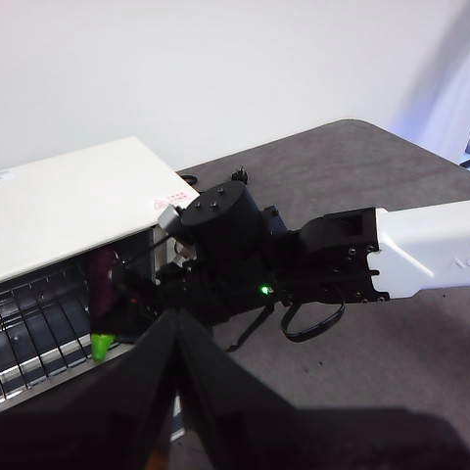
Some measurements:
<question>Suppose the eggplant at pixel 100,284 and the oven at pixel 22,215 swapped spots. In the image, which side of the eggplant at pixel 100,284 would the oven at pixel 22,215 then be on: left or right?
A. right
B. left</question>
<answer>A</answer>
<question>Which would a vertical shutter slit moving right-to-left across the frame expose first, the eggplant at pixel 100,284 or the oven at pixel 22,215?
A. the eggplant
B. the oven</question>
<answer>A</answer>
